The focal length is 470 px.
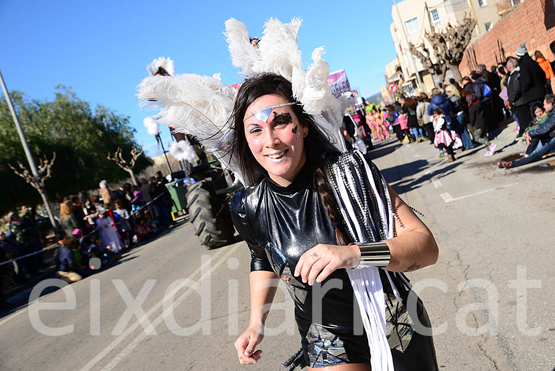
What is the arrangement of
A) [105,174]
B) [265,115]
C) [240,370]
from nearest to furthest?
1. [265,115]
2. [240,370]
3. [105,174]

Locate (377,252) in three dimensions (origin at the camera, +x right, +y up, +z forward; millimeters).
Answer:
(342, -230, 1614)

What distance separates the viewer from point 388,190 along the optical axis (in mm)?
1858

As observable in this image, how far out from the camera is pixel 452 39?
27750 millimetres

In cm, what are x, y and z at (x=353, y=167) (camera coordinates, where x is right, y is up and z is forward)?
(31, 7, 188)

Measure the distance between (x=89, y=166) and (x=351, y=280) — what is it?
36029 mm

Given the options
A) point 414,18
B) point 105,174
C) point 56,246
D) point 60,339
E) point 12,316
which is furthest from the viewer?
point 414,18

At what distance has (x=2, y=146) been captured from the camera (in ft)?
88.8

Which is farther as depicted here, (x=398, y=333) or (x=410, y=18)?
(x=410, y=18)

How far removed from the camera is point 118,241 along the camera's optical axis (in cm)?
1365

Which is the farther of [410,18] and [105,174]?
[410,18]

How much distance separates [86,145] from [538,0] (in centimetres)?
3152

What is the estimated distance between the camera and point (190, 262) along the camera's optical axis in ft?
29.6

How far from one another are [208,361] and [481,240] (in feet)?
11.4

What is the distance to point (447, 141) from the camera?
11.8 metres

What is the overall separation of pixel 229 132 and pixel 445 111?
36.6 feet

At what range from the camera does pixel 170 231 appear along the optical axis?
15.9 m

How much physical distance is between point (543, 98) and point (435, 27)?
45.5m

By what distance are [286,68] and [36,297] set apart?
414 inches

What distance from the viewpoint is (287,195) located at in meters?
2.03

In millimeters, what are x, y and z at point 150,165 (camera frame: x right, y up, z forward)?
(-12115, 1907, 44656)

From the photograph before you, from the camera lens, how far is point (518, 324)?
11.6 feet
